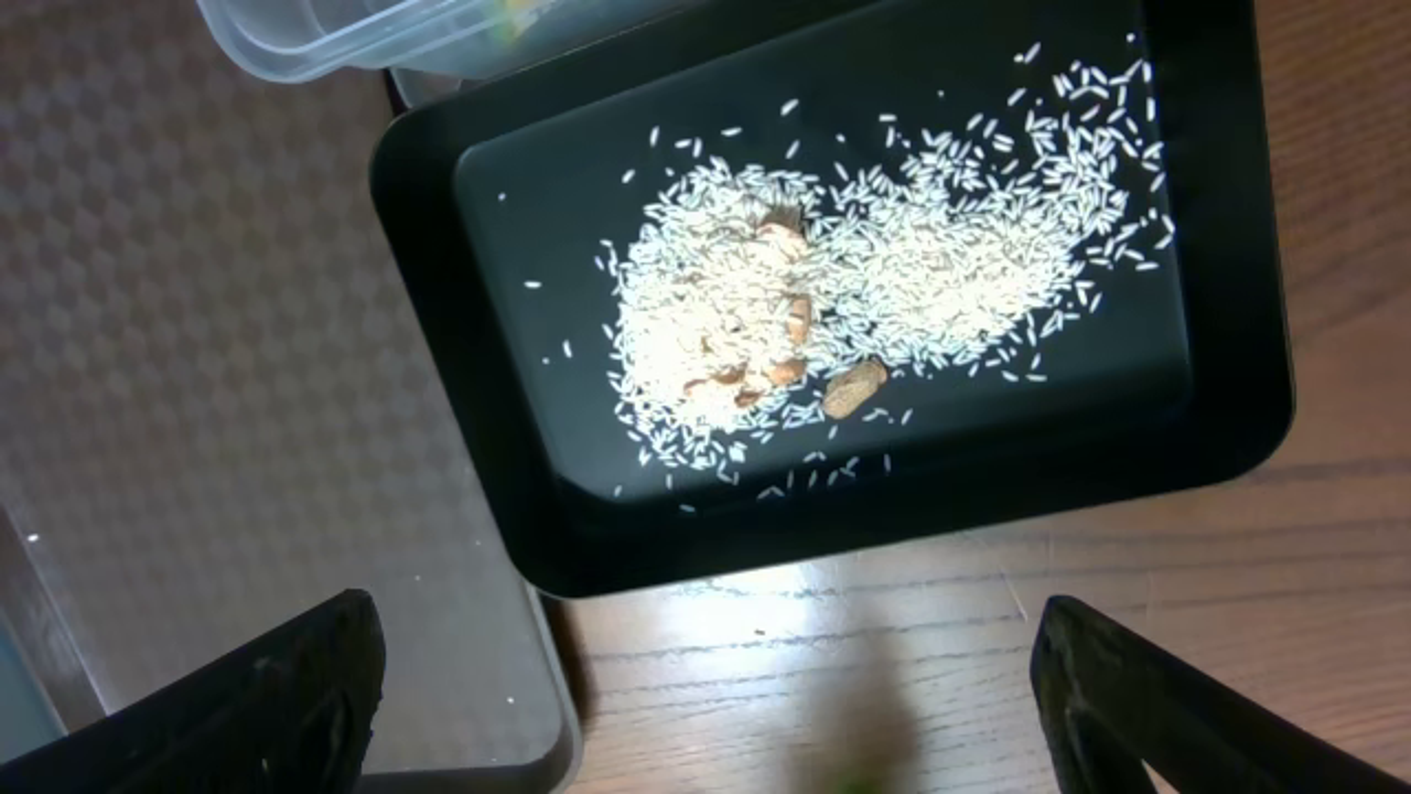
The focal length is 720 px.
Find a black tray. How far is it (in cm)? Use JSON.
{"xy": [1162, 415], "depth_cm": 25.9}
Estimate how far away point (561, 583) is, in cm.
28.3
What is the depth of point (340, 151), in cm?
28.4
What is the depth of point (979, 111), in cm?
24.1
